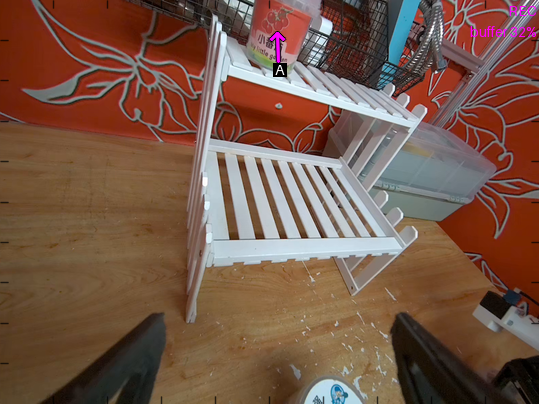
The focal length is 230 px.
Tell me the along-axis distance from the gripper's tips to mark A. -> 19.7 centimeters
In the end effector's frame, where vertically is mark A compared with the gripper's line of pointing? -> up 11.8 centimeters
